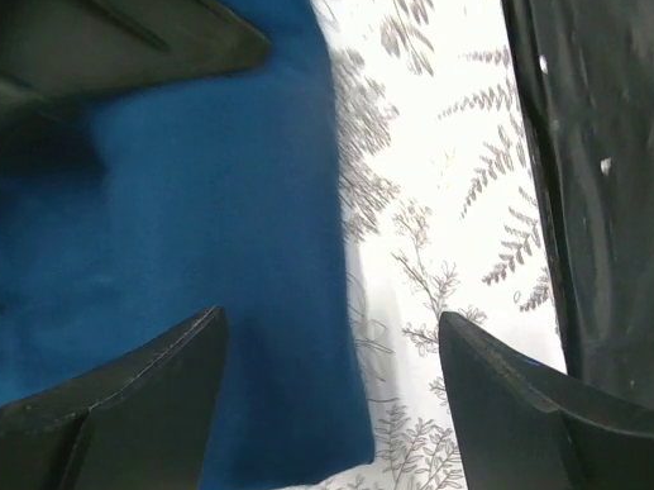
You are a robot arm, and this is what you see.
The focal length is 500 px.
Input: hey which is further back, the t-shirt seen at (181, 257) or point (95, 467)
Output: The t-shirt seen at (181, 257), it's more distant.
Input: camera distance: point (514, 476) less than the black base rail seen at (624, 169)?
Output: Yes.
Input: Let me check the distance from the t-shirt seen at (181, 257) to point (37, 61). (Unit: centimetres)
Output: Estimated: 7.3 centimetres.
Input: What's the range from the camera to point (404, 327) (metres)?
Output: Estimated at 0.210 metres.
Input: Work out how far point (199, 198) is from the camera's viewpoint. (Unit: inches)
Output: Looks like 6.7 inches.
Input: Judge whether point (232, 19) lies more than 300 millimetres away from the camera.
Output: No.
